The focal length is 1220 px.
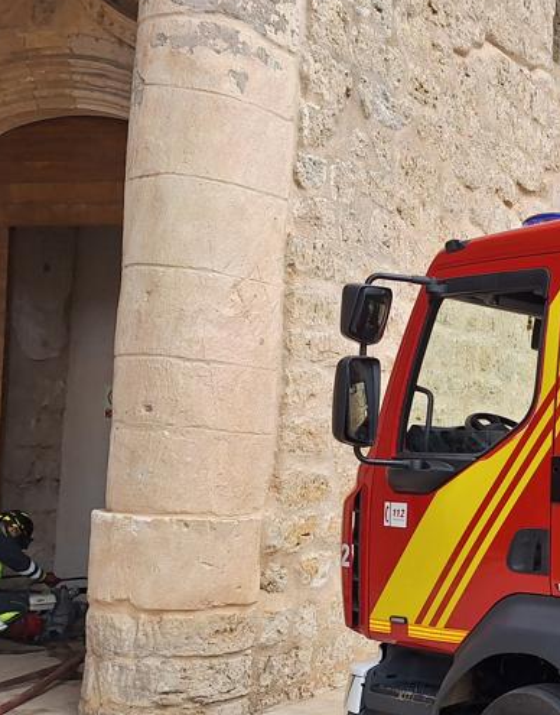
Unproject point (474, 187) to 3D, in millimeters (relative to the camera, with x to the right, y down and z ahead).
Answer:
(1535, -1341, 9667)

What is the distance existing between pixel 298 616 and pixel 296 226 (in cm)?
231

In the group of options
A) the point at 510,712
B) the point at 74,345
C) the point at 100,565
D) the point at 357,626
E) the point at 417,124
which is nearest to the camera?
the point at 510,712

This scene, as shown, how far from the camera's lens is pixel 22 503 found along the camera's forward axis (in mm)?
11487

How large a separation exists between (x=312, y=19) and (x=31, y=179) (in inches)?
175

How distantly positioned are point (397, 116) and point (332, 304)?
5.44ft

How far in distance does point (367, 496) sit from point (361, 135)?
3.72 meters

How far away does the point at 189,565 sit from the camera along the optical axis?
629 cm

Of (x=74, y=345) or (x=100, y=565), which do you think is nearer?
(x=100, y=565)

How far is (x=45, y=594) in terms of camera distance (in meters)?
8.97

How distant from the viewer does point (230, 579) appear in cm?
647

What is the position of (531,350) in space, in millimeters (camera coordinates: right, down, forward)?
(893, -26, 4292)

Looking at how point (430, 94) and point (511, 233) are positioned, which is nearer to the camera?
point (511, 233)

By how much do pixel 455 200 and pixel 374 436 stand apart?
504 centimetres

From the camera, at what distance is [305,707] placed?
7.02 m

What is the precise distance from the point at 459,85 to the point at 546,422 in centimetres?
580

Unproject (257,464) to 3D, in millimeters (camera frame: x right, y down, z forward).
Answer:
(-124, 593, 6722)

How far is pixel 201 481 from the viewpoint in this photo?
20.9ft

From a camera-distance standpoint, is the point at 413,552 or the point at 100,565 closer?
the point at 413,552

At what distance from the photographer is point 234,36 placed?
659 cm

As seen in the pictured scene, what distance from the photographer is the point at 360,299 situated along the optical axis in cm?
448

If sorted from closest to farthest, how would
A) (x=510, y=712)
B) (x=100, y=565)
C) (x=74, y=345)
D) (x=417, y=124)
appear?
1. (x=510, y=712)
2. (x=100, y=565)
3. (x=417, y=124)
4. (x=74, y=345)

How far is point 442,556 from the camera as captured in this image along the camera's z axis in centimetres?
440
